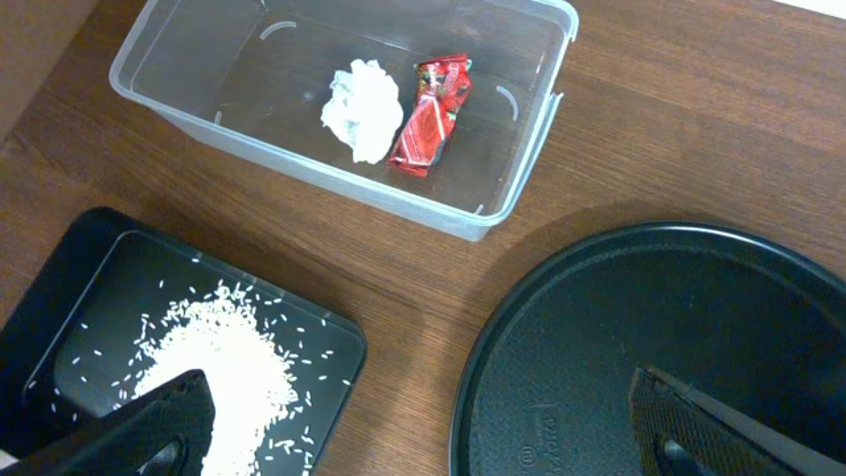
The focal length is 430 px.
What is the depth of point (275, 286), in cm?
35.8
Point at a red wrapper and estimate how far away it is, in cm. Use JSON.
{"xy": [444, 85], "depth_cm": 38.1}
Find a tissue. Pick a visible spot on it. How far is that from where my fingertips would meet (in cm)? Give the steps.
Where the fingertips would meet: pixel (419, 391), depth ≈ 9.5 cm
Tissue: pixel (362, 110), depth ≈ 36.8 cm
Forward = object depth - fingertip depth = 36.8 - 9.5 = 27.3 cm
Right of the fingertips ≈ -5.1 cm
Down from the fingertips ≈ -14.4 cm
Straight-line distance = √(forward² + right² + down²) = √(27.3² + (-5.1)² + (-14.4)²) = 31.3 cm
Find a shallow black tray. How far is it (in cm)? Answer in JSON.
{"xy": [692, 299], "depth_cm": 35.2}
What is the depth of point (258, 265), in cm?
37.8
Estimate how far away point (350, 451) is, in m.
0.336
